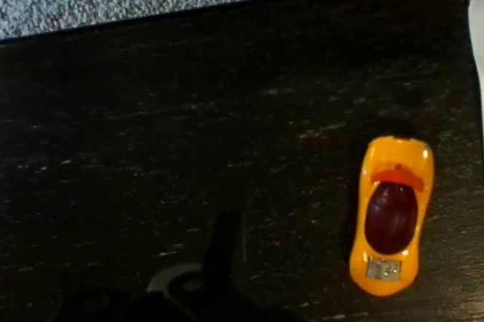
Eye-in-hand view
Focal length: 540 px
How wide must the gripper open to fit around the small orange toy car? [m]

0.028

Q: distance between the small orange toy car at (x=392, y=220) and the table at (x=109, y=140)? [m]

0.133

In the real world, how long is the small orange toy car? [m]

0.072

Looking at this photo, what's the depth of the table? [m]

0.251

